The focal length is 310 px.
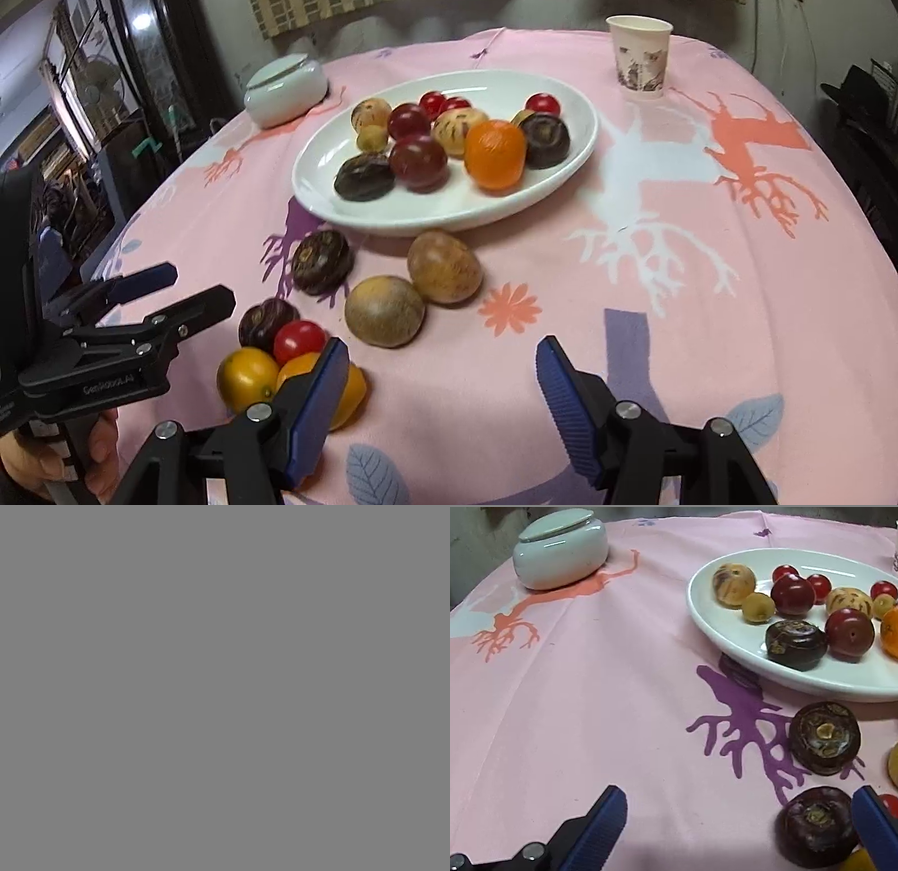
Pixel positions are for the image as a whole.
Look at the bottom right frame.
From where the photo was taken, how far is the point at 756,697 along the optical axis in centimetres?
20.4

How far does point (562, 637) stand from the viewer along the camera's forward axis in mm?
281

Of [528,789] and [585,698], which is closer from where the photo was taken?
[528,789]

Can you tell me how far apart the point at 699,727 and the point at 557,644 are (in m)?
0.16

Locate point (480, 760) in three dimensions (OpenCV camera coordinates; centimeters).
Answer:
(-14.0, 4.7, 18.6)

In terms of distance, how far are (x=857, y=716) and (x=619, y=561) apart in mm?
364

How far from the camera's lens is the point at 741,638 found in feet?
0.80

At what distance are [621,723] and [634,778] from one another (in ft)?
0.14

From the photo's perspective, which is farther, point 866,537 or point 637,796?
point 866,537

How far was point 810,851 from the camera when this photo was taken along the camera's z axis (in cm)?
11.5

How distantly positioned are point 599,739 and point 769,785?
0.11m

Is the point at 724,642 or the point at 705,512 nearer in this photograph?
the point at 724,642

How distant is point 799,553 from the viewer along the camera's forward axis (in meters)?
0.33

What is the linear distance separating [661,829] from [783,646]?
0.14 m

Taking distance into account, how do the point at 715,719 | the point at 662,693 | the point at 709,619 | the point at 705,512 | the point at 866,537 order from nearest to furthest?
the point at 715,719 → the point at 662,693 → the point at 709,619 → the point at 866,537 → the point at 705,512

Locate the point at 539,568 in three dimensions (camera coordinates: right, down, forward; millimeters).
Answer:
(-178, -151, 350)

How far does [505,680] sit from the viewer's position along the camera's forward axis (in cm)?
24.5

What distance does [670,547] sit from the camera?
16.24 inches

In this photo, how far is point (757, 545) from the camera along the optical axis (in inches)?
16.06

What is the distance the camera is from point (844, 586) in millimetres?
304

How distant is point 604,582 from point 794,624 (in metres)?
0.24

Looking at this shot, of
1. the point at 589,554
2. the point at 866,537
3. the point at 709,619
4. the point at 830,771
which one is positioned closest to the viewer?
the point at 830,771

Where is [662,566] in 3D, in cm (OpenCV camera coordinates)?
(-2.0, -15.3, 37.0)
